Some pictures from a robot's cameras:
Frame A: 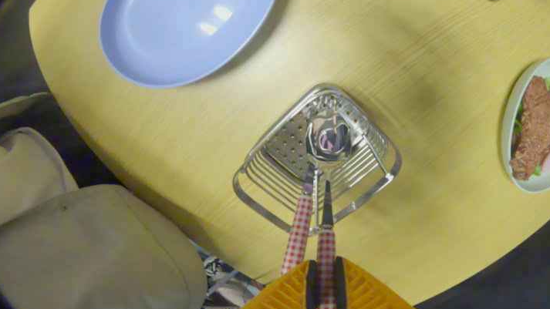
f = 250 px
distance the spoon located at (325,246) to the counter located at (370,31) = 21cm
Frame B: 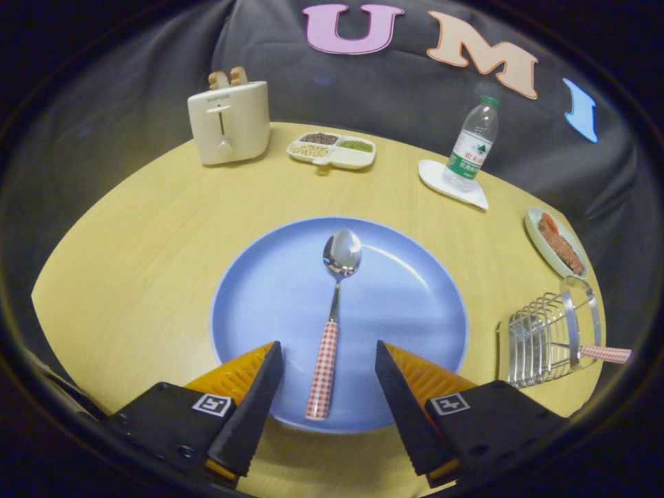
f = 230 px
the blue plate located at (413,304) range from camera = 19cm
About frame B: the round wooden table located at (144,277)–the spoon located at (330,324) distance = 22cm
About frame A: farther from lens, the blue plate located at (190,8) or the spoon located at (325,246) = the blue plate
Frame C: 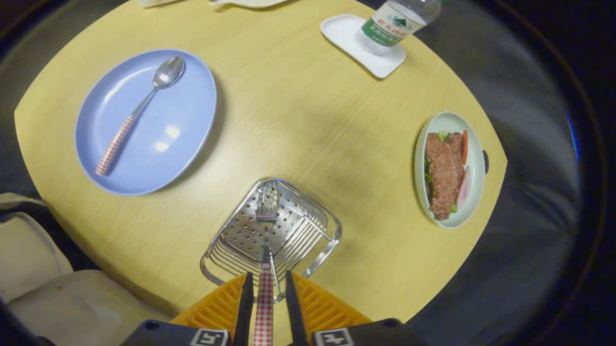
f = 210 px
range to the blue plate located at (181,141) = 21cm
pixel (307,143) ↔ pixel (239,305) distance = 21cm
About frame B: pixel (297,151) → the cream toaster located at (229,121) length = 14cm
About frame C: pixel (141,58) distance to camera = 17cm
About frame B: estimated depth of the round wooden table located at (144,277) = 19cm
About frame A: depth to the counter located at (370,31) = 20cm
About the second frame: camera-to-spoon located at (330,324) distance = 16cm
